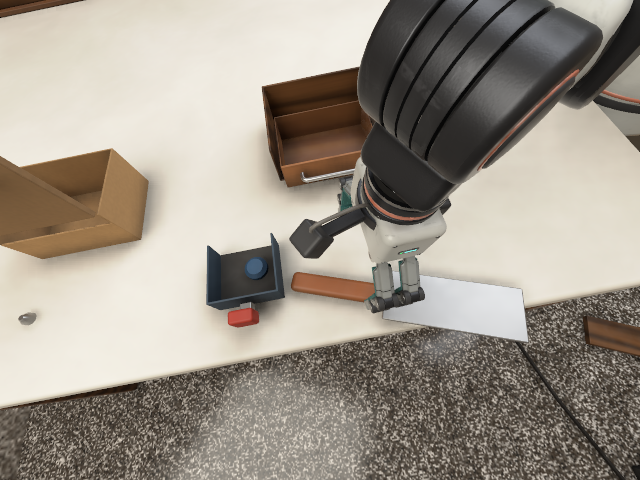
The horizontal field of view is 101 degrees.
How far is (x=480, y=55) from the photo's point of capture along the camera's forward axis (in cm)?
9.2

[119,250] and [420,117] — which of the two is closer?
[420,117]

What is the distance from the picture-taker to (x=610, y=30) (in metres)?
0.106

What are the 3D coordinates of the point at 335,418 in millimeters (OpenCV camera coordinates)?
(54, 625, 927)

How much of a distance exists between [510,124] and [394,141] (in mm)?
72

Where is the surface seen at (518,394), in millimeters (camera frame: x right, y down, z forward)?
(680, 530, 907)

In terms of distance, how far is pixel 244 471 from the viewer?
889 mm

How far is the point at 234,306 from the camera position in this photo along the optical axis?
392mm

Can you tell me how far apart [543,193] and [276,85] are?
0.492 meters

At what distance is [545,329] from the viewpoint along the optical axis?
981 millimetres

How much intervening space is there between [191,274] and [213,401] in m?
0.800

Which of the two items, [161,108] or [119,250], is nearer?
[119,250]

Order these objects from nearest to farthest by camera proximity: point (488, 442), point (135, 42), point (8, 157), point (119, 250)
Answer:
point (119, 250), point (8, 157), point (135, 42), point (488, 442)

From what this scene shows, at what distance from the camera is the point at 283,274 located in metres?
0.414

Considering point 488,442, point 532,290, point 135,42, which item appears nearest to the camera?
point 532,290

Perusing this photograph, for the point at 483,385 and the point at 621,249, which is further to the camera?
the point at 483,385

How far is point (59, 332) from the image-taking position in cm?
40.9

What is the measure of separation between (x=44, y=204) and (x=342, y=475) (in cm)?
105.5

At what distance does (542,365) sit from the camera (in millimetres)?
935

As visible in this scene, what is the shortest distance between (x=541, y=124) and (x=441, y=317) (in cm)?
42.5

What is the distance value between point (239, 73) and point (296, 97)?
0.746 feet

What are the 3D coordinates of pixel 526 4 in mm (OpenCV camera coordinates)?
(71, -81, 91)

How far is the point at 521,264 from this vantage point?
1.269ft
